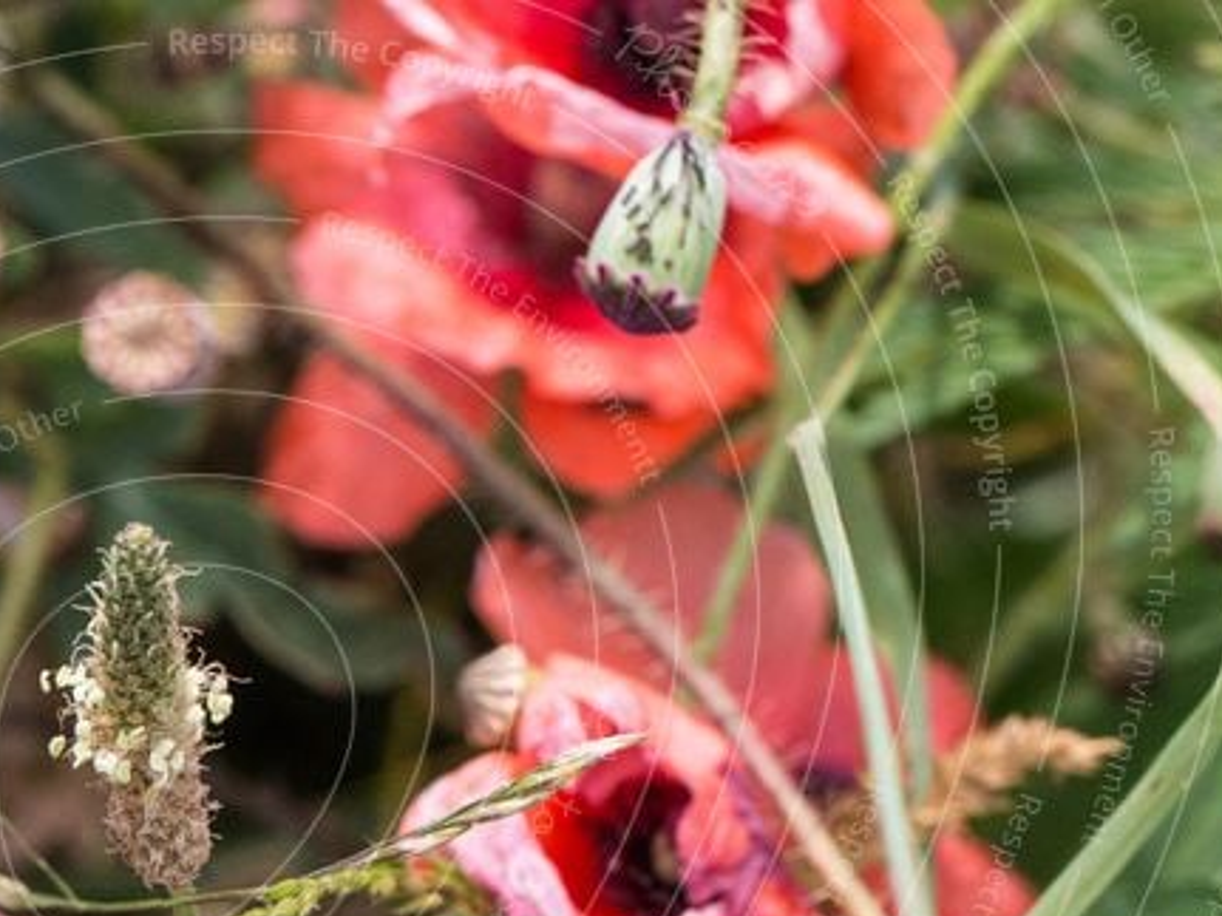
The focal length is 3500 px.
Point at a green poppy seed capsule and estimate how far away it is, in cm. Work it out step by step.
Position in the image: (659, 239)
Opposite edges: (625, 330), (696, 137)
Apparent span = sqrt((696 - 625)^2 + (330 - 137)^2) = 206 px
Actual span: about 1.8 cm
Depth = focal length * actual span / apparent span = 3500 * 1.8 / 206 = 30.6 cm
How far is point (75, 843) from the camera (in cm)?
36.2
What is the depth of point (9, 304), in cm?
37.1
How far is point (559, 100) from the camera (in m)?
0.319
